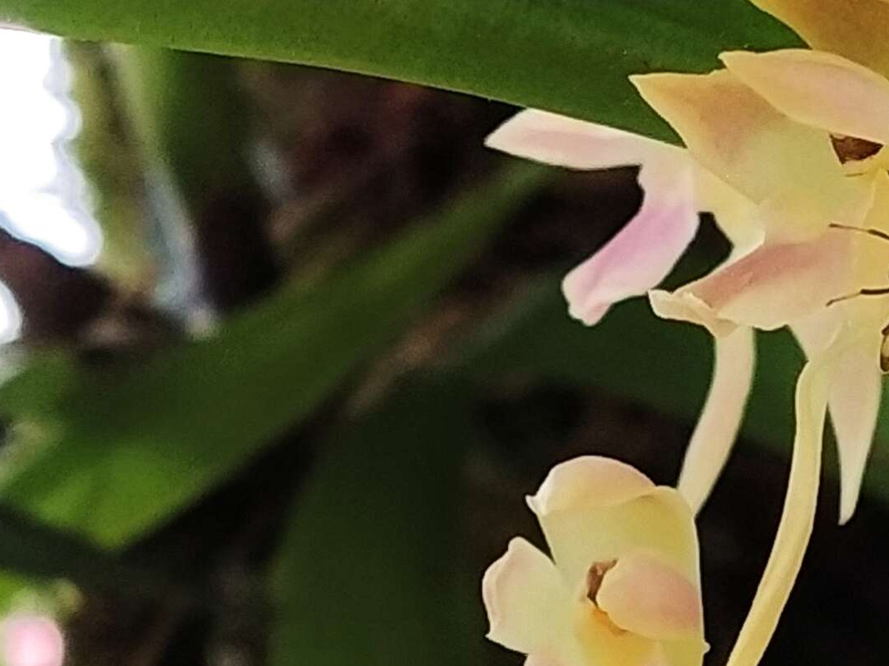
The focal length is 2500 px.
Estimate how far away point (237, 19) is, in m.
0.089
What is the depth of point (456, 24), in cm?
9.1
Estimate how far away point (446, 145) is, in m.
0.219
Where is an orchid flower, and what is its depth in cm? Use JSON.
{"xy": [650, 256], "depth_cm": 10.5}
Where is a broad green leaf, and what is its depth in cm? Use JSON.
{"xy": [242, 382], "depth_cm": 16.1}
